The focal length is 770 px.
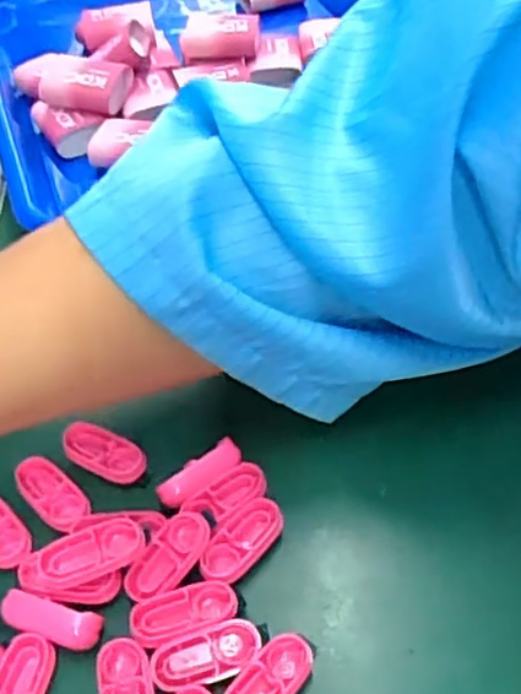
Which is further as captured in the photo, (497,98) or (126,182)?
(126,182)

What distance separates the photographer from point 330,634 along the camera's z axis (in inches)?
9.74

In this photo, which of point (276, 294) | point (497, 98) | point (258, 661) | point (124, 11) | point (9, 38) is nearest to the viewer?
point (497, 98)

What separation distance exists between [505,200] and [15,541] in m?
0.197

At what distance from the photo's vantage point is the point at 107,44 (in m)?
0.457

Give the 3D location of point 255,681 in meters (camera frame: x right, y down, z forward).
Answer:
(-0.001, 0.102, 0.231)

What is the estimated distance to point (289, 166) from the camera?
0.804 ft

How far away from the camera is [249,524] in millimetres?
269

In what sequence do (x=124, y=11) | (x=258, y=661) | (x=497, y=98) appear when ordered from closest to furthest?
(x=497, y=98) < (x=258, y=661) < (x=124, y=11)

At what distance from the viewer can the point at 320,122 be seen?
24.9cm

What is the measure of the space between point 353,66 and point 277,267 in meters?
0.069

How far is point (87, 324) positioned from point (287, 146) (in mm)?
84

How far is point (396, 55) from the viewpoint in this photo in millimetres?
237

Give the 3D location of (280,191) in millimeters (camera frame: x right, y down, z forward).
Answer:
(6, -48, 243)

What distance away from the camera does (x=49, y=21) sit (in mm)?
585

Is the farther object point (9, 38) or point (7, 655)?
point (9, 38)

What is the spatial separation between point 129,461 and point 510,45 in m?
0.190

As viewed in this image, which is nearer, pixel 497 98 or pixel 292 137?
pixel 497 98

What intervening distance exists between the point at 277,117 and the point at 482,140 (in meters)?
0.065

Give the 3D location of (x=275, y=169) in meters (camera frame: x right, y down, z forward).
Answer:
(0.005, -0.055, 0.244)

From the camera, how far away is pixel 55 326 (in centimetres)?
23.9

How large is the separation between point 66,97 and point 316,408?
0.251 m

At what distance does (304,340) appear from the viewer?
253 mm
